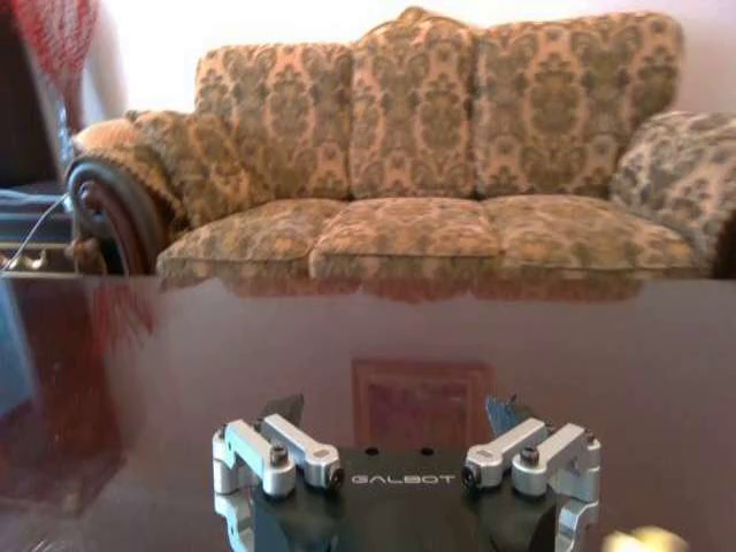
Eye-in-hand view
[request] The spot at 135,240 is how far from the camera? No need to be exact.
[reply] 127 cm
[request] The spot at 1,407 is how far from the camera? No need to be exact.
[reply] 47 cm
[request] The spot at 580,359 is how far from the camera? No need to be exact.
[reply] 50 cm
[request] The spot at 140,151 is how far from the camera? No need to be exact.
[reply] 135 cm
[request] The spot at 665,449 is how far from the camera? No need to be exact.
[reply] 36 cm
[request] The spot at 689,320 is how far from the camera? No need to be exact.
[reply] 57 cm
